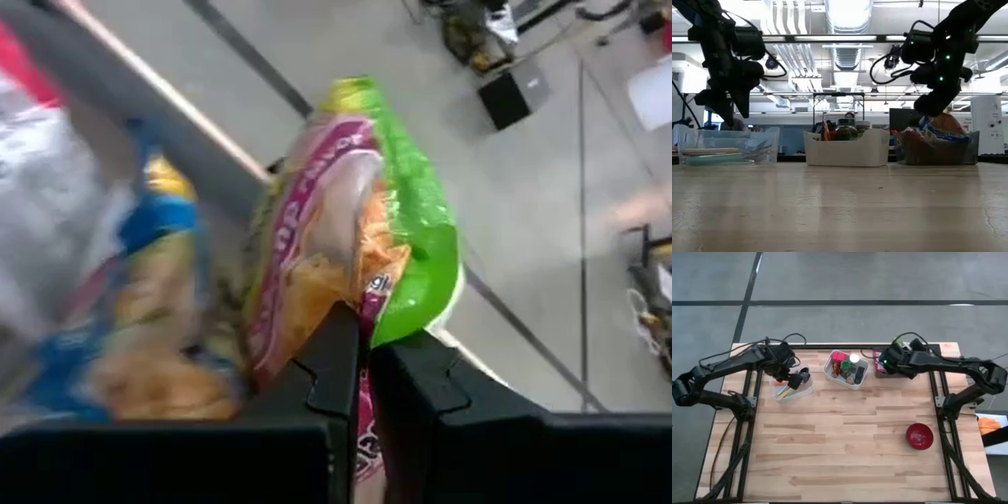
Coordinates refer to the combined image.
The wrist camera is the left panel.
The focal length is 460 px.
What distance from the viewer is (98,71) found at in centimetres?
22.5

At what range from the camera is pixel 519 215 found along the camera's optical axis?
2.25m

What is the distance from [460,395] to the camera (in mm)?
65

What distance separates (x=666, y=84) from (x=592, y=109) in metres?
0.80

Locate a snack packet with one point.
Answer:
(350, 211)

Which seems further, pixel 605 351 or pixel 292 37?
pixel 605 351

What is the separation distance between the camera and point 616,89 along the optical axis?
332.9 cm

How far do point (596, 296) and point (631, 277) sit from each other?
643 mm

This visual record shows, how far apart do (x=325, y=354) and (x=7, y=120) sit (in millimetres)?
120

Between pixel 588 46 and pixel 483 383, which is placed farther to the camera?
pixel 588 46

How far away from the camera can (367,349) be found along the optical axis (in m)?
0.09

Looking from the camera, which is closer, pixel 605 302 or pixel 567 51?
pixel 605 302

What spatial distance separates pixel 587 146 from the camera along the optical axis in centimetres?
310.5

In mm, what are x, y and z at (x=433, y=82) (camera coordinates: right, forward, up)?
(438, 2056, 768)

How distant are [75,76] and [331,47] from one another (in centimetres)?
156.9

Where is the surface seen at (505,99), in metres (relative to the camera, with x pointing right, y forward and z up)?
(0.858, 2.306, 0.767)

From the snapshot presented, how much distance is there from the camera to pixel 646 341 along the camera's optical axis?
286.1 cm

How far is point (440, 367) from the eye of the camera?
7.4 centimetres
